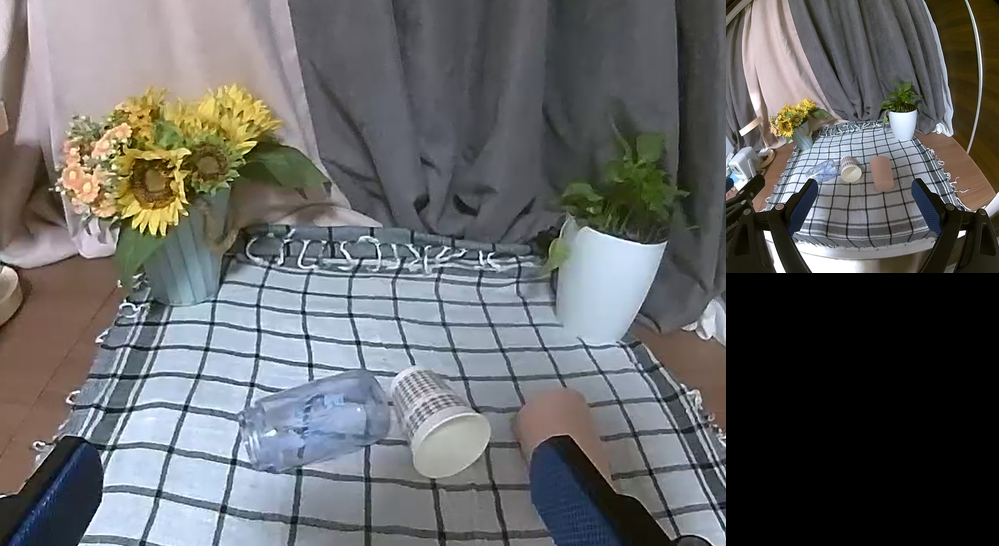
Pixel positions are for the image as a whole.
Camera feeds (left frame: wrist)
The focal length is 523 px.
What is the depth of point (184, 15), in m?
0.60
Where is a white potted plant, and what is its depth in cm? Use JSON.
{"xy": [609, 277], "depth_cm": 54.3}
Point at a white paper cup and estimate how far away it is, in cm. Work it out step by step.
Position in the image: (438, 434)
Endpoints: (403, 431), (473, 408)
Size in pixels = sqrt((473 - 403)^2 + (431 - 408)^2) = 74 px
Actual size ≈ 6.1 cm
Distance from the camera = focal length * actual size / size in pixels = 523 * 6.1 / 74 = 43.1 cm
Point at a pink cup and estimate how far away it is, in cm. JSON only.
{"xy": [554, 417], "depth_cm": 40.3}
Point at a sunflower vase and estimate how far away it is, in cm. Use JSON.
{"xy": [182, 260], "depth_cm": 61.7}
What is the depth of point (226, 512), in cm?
39.0
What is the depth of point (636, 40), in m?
0.50
